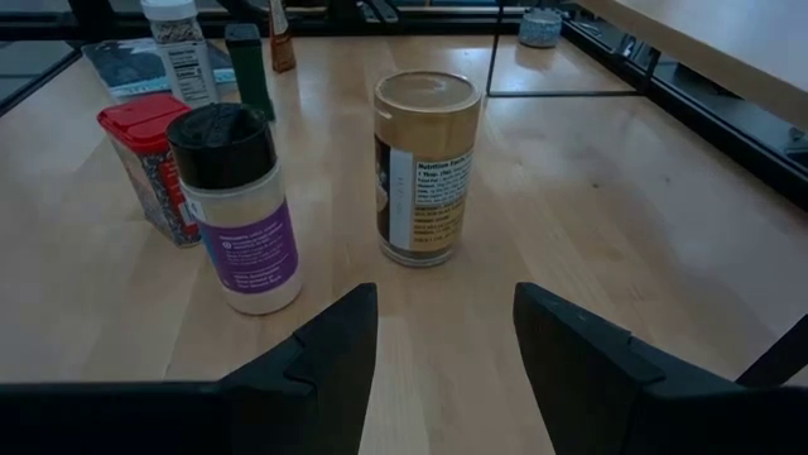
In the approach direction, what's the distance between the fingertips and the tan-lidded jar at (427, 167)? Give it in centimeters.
Looks like 13 cm.
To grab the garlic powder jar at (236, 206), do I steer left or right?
Left.
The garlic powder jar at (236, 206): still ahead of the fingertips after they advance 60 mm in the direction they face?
Yes.
